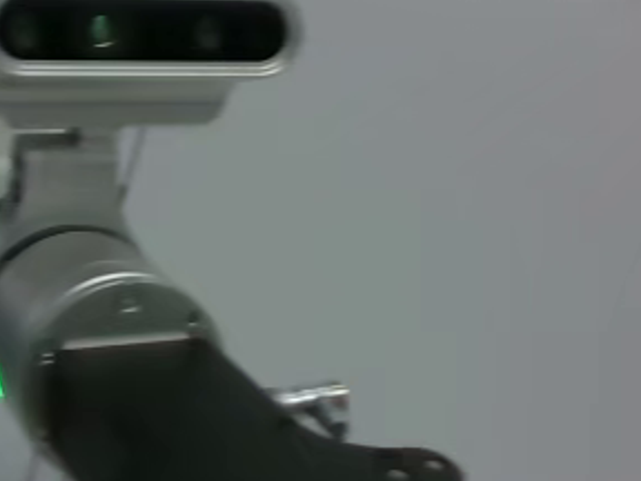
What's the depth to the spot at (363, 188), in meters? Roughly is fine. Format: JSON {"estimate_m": 0.80}
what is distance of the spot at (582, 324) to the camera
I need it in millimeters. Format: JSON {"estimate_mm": 848}
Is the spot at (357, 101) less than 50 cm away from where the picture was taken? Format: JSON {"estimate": false}
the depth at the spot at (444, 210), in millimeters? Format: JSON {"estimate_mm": 812}
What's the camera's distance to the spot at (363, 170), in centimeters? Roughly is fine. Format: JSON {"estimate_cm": 79}
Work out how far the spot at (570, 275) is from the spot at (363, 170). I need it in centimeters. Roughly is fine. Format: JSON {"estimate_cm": 15}
